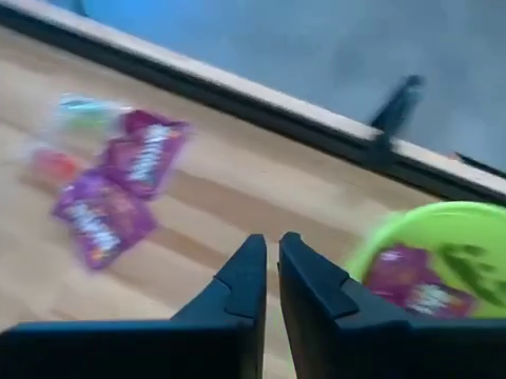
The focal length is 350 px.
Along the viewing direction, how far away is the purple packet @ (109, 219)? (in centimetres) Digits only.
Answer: 30.7
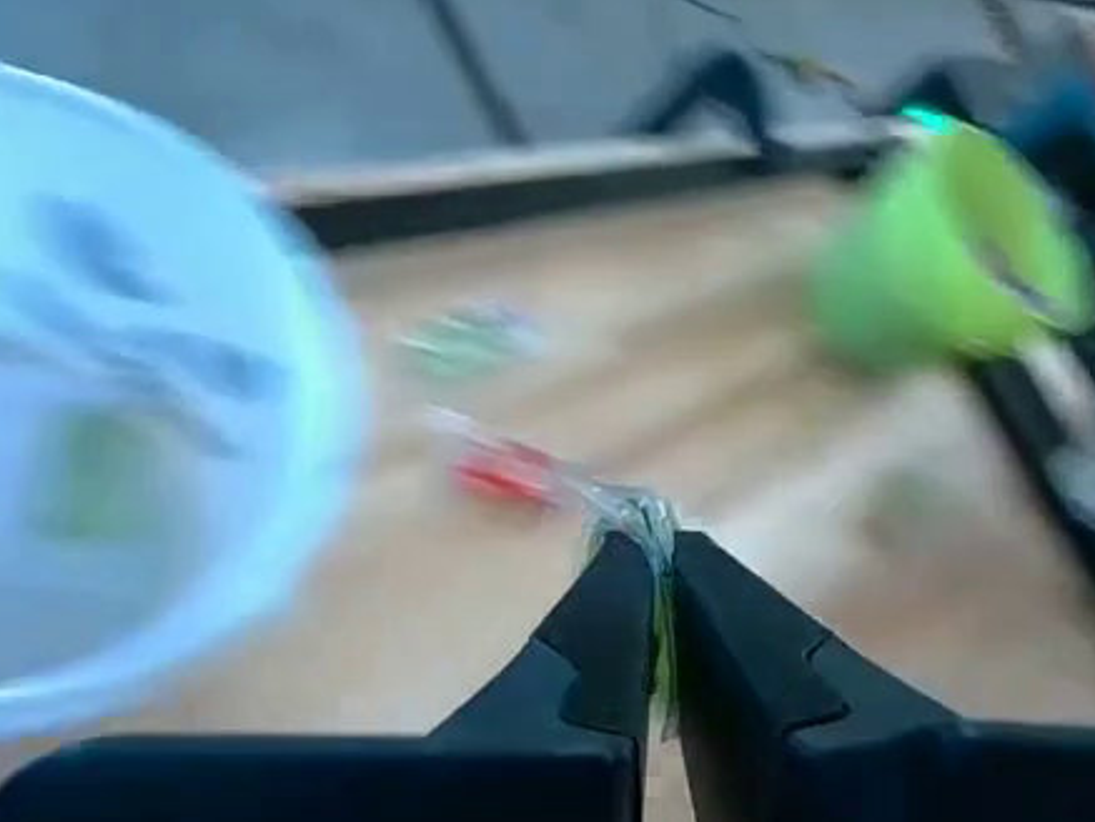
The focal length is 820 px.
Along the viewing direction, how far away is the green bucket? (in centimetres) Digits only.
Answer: 45.6
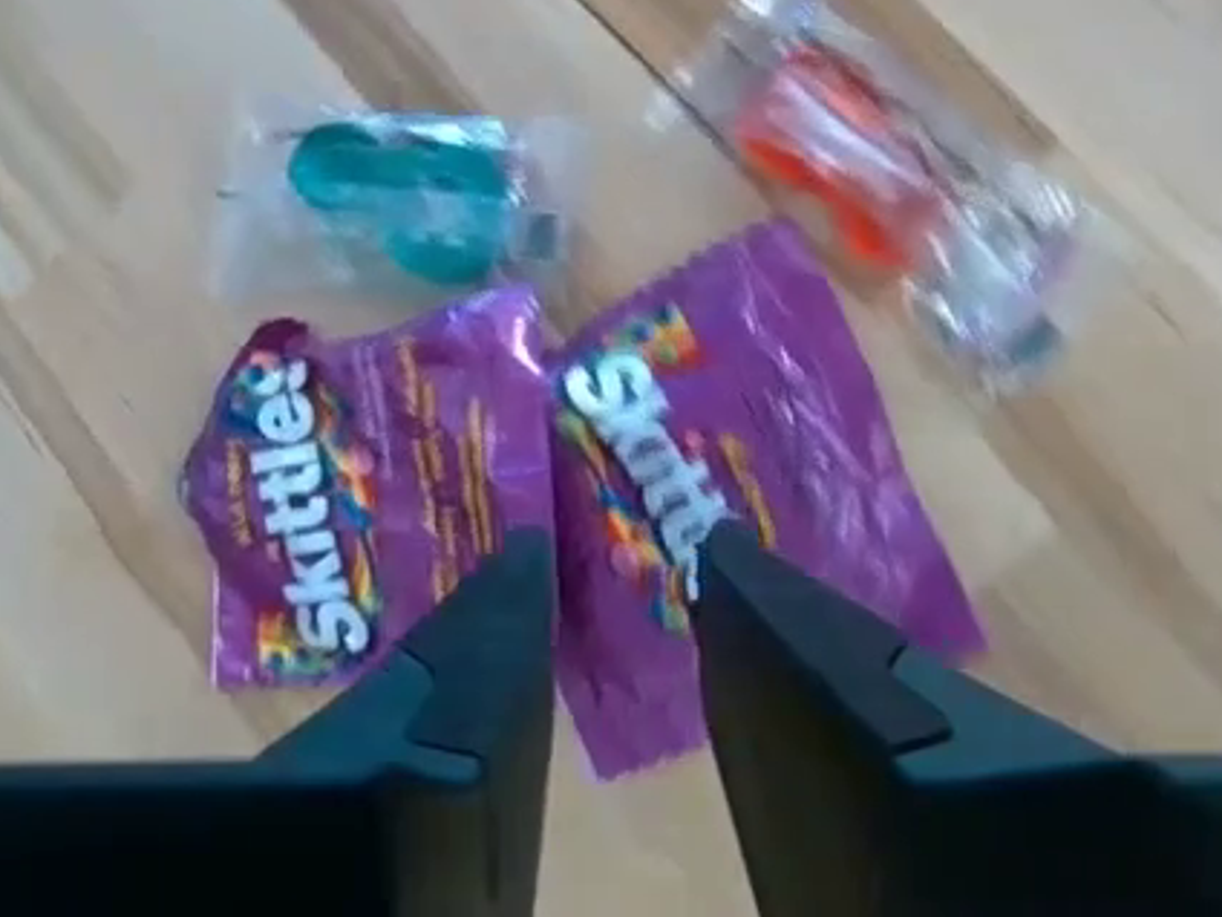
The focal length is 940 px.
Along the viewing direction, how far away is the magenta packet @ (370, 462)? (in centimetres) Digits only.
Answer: 17.6
